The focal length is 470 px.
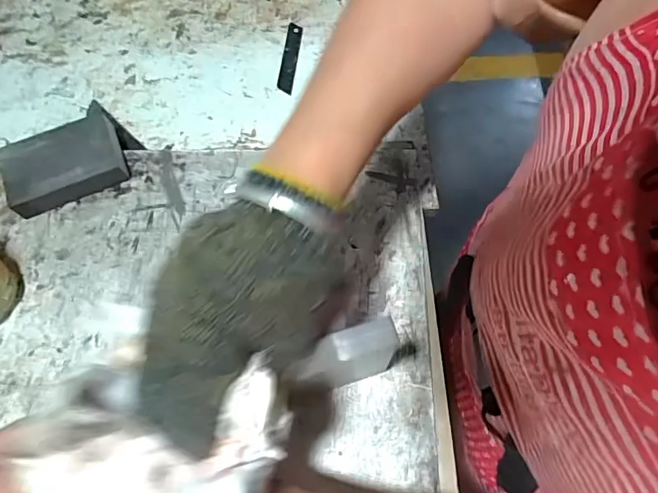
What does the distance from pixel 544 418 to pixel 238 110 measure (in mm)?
425

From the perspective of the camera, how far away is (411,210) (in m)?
0.431

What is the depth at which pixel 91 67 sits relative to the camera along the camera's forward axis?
0.542m

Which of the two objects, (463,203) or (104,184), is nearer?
(104,184)

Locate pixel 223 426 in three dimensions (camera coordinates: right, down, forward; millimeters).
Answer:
(-46, 78, 212)

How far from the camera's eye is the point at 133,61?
1.779 ft

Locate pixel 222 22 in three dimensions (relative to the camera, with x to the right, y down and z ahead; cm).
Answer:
(-12.8, -26.9, 56.1)

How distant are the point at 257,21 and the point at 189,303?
0.456 meters

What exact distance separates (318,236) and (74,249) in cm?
30.7

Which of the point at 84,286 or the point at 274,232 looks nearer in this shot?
the point at 274,232

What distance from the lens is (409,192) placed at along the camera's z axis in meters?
0.439

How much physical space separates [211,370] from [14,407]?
27.9 cm

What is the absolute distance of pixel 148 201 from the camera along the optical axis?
0.452 m

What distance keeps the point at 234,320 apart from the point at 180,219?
262 millimetres

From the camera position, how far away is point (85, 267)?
432 mm

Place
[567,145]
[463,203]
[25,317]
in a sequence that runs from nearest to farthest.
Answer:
1. [567,145]
2. [25,317]
3. [463,203]

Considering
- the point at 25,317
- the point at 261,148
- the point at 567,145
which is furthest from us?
the point at 261,148

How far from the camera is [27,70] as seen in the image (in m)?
0.545

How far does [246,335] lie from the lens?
0.209 metres

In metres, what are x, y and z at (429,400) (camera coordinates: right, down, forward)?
(0.080, 0.121, 0.372)

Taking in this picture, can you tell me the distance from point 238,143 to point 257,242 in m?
0.296

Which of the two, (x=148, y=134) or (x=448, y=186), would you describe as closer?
(x=148, y=134)

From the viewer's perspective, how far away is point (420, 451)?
359 millimetres
